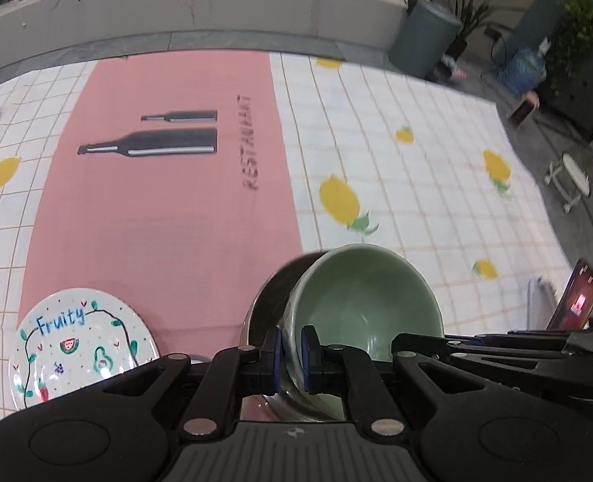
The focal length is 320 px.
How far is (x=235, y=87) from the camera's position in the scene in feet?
1.34

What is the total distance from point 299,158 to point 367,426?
0.34 meters

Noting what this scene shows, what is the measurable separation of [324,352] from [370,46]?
1703 mm

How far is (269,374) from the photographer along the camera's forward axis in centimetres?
9.5

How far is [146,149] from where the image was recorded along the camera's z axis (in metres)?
0.33

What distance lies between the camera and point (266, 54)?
465mm

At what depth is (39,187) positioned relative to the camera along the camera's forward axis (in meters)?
0.27

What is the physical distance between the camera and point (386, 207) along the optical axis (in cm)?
36.8

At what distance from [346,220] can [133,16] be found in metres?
1.37

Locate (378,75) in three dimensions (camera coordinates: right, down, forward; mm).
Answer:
(148, -302, 512)

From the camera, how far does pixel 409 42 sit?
1.24 m

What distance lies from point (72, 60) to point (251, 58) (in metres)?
1.10

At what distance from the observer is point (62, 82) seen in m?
0.35

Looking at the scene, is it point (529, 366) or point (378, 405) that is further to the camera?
point (529, 366)

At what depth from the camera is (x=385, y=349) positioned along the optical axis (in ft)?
0.61

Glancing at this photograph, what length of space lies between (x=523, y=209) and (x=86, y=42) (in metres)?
1.68

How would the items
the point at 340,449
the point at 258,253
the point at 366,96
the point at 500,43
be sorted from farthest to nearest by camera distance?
the point at 500,43 > the point at 366,96 > the point at 258,253 > the point at 340,449

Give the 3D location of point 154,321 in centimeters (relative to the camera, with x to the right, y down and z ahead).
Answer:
(-12.1, 6.8, 24.8)

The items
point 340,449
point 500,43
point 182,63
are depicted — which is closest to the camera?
point 340,449

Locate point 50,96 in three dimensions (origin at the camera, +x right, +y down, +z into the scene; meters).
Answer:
(-0.369, -0.226, 0.338)

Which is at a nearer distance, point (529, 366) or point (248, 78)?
point (529, 366)

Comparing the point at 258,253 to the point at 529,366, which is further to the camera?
the point at 258,253

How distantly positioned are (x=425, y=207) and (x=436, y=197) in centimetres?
3.1
